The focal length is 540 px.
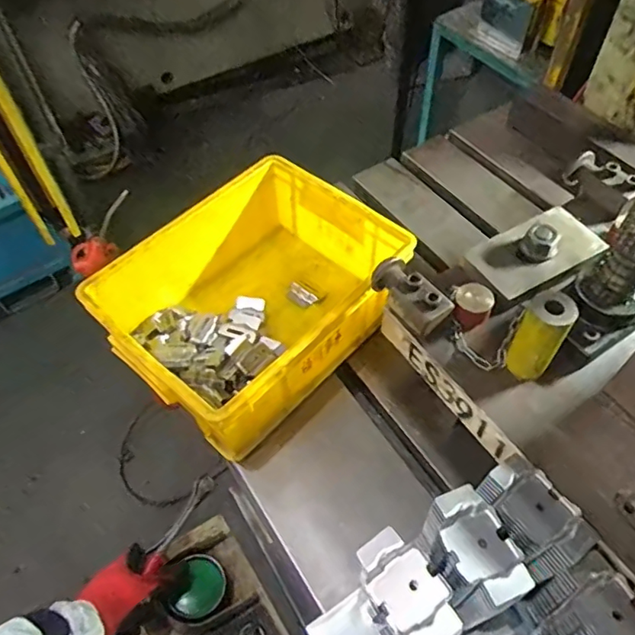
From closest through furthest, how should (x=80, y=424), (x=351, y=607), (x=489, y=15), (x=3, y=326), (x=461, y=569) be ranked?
1. (x=461, y=569)
2. (x=351, y=607)
3. (x=489, y=15)
4. (x=80, y=424)
5. (x=3, y=326)

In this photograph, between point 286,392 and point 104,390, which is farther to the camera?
point 104,390

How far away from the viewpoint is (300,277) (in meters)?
0.802

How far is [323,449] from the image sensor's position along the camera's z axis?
65.6cm

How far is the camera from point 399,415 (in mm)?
693

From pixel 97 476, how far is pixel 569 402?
165.4 cm

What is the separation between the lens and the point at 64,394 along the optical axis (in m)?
1.921

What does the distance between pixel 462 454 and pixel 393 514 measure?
125 millimetres

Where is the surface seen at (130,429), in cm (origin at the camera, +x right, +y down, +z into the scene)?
(-62.8, 37.7, 182.4)

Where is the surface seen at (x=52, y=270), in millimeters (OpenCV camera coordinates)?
(-995, -178, 2039)

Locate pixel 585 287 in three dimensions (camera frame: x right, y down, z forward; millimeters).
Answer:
(273, -30, 554)

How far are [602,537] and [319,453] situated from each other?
308 mm

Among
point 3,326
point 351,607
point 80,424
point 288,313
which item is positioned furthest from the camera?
point 3,326

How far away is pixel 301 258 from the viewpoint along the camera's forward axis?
82.6 centimetres

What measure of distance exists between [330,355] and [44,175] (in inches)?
16.52

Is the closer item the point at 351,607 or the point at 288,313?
the point at 351,607

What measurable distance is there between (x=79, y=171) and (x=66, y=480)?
4.580ft

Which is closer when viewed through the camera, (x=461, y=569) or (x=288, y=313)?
(x=461, y=569)

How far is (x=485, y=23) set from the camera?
53.62 inches

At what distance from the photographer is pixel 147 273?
0.707 meters

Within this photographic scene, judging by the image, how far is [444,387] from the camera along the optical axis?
570 mm

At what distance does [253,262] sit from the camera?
2.731ft

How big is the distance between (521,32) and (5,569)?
6.853 ft
